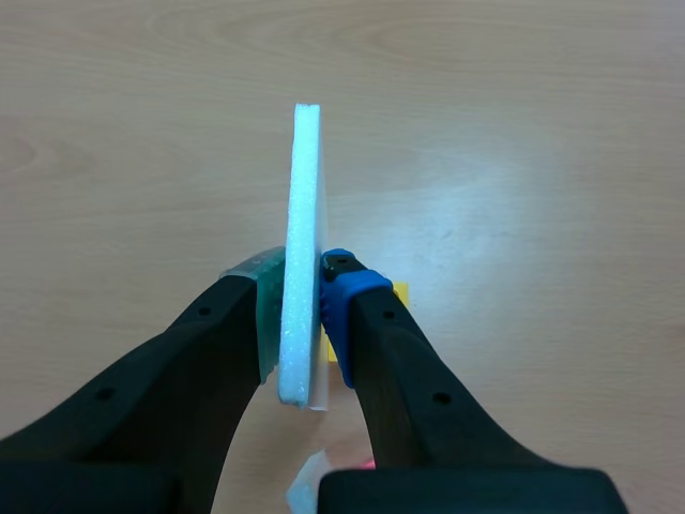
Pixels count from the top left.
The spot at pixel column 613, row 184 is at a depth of 22 cm.
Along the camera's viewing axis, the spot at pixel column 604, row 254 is 21 cm out.
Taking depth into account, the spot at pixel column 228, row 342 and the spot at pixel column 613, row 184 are 22 cm apart.
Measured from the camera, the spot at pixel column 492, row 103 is 24 cm away.
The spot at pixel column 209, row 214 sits 21 cm from the camera.
